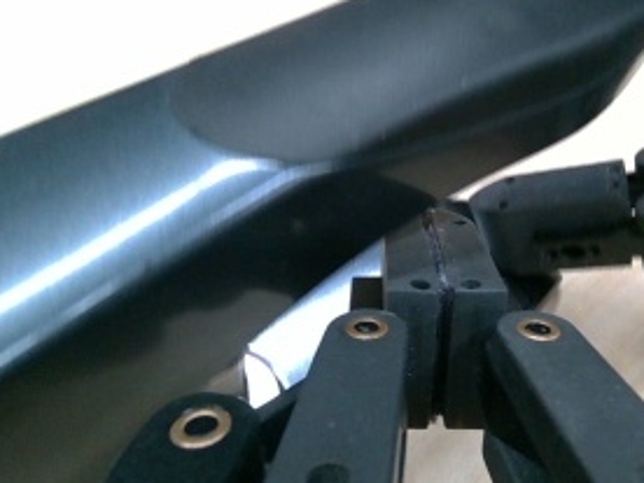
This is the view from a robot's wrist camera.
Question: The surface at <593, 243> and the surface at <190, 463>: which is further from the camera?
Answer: surface at <593, 243>

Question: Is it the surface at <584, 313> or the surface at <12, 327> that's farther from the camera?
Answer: surface at <584, 313>

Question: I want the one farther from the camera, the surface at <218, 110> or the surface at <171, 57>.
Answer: surface at <171, 57>

